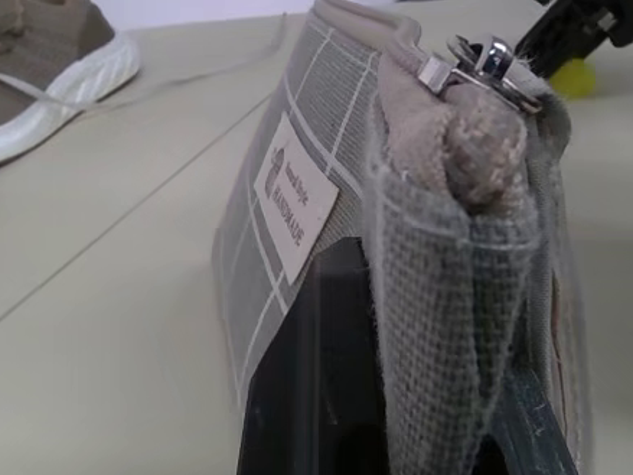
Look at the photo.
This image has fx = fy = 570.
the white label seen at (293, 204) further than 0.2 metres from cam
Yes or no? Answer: No.
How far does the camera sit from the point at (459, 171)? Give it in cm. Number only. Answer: 6.0
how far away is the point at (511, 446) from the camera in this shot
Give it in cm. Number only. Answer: 6.0
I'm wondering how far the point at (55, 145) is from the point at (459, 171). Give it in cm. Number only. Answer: 42.9
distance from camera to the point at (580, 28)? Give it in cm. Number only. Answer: 28.3
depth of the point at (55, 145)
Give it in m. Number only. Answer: 0.428
